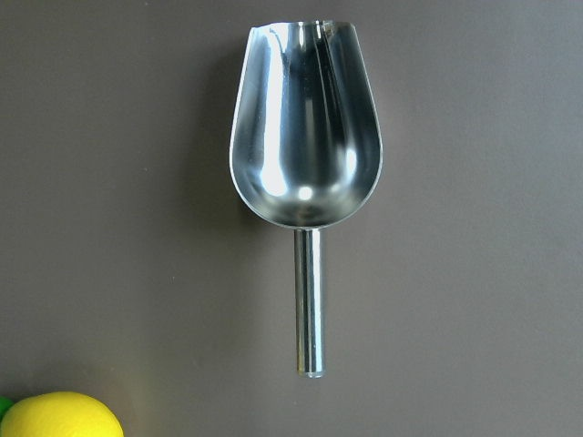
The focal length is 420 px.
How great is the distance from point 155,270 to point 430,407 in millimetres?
234

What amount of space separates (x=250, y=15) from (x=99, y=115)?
0.133 m

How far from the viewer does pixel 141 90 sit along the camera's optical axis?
0.308 meters

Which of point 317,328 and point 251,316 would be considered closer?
point 317,328

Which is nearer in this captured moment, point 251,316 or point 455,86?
point 455,86

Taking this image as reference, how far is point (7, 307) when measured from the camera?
333 millimetres

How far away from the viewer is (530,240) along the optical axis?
0.301 metres

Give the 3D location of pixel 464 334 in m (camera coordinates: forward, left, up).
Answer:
(0.312, -0.127, -0.087)

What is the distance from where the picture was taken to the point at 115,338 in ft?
1.083

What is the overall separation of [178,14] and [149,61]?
0.039 m

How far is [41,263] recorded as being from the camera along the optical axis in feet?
1.074

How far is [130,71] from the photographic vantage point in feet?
1.009

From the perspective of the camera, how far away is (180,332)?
1.070ft

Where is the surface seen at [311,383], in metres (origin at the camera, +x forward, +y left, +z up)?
(0.323, -0.015, -0.128)

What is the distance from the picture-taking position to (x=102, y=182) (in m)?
0.318

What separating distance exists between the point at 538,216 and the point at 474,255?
0.052m
